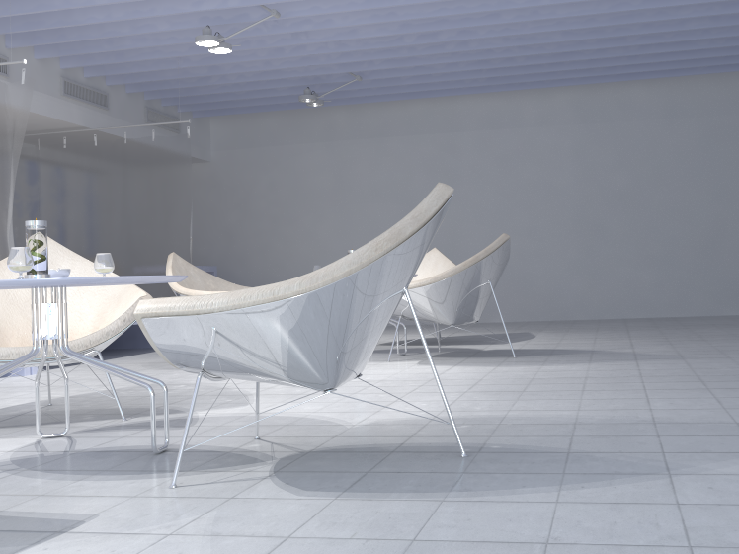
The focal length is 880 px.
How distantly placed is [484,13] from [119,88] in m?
3.82

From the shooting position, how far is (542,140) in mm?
9447

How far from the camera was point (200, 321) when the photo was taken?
2105 millimetres

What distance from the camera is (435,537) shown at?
167cm

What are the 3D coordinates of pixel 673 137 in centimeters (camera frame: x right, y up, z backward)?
(322, 148, -908)

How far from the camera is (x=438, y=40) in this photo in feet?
23.5

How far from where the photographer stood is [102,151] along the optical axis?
799 cm

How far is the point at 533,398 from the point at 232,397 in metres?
1.36

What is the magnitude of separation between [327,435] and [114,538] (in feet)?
3.75

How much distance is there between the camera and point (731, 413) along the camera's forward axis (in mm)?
2891

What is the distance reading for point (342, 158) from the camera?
33.0 ft

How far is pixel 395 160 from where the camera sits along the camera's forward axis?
32.5 ft

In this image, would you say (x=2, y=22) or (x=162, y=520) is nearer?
(x=162, y=520)

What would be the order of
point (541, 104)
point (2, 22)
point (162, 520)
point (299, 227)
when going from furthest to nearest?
point (299, 227) → point (541, 104) → point (2, 22) → point (162, 520)

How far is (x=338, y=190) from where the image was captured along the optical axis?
10077 mm

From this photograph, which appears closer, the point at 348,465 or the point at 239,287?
the point at 348,465

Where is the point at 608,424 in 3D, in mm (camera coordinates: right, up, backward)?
(771, -476, -2804)

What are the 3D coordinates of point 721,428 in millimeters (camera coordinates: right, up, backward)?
(1076, -463, -2632)

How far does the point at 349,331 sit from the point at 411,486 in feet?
1.36

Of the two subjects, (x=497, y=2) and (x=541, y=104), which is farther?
(x=541, y=104)

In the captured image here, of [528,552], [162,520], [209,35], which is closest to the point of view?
[528,552]

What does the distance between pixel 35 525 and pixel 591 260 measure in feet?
26.4

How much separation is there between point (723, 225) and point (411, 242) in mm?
7600
